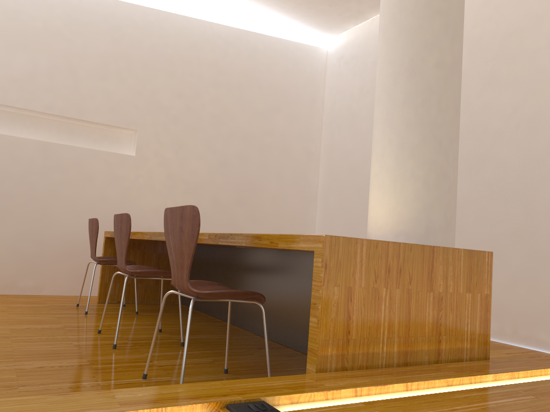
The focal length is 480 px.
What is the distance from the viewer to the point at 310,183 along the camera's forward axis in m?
5.78

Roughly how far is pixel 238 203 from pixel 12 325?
283 centimetres

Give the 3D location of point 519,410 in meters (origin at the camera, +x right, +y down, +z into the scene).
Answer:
(0.56, 0.47, 1.09)

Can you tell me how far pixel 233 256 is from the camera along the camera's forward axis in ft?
11.5

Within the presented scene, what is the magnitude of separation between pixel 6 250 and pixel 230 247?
2.07 meters

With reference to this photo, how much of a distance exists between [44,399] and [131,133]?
14.1 feet

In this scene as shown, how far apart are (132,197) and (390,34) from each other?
10.3 ft

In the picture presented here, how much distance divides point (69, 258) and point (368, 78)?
3586 millimetres

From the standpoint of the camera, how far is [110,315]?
3.44m

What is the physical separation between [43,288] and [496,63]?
14.2 feet

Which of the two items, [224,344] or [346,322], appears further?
[224,344]

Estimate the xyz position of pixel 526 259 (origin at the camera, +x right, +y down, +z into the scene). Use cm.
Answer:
(183, 39, 346)

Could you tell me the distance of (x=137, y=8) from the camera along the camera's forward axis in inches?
189

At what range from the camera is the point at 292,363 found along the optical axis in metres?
2.37

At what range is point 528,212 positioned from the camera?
349cm

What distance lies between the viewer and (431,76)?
2.27m

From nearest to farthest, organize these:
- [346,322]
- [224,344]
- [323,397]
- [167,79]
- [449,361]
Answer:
[323,397] < [346,322] < [449,361] < [224,344] < [167,79]

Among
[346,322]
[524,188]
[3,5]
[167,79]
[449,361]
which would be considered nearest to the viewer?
[346,322]

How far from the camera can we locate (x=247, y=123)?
5379 mm

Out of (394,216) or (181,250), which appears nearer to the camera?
(181,250)

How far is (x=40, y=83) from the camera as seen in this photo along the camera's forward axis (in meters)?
4.32

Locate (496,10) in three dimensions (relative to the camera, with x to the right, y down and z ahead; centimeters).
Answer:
(182, -161, 392)

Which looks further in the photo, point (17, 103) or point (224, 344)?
point (17, 103)
